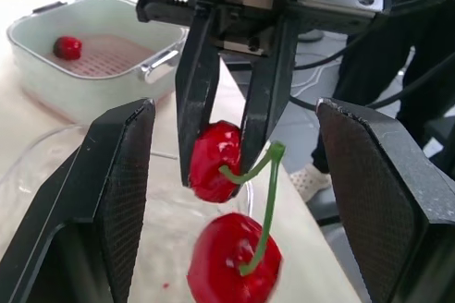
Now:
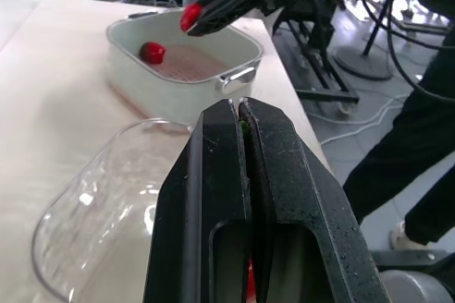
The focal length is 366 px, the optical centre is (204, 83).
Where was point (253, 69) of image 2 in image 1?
[177, 52]
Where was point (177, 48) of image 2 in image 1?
[96, 39]
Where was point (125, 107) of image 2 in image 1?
[44, 113]
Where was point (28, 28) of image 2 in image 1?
out of view
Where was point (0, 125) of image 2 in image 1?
out of view
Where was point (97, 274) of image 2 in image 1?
out of view
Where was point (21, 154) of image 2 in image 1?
out of view
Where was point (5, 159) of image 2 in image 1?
out of view
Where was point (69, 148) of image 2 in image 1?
out of view
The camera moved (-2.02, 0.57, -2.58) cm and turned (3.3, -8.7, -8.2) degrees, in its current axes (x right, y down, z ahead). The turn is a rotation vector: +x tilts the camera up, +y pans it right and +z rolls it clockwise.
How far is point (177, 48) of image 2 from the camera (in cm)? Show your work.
Match in image 1: (96, 39)
Lens distortion: small
Without the rotation = (96, 39) rotated by (-3.3, 8.7, 8.2) degrees = (160, 51)
Shift in x = 160 - 177 = -17 px
Pixels from centre = 160 - 204 = -44 px
Depth = (focal length × move right - pixels from centre × move ahead) / shift = (366 × (-2.02) - (-44) × (-2.58)) / (-17) = (-739.32 - 113.52) / (-17) = -852.84 / (-17) = 50.2 cm
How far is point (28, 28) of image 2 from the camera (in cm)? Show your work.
Match in image 1: out of view, so can't triangulate
Estimated depth ≈ 53.3 cm
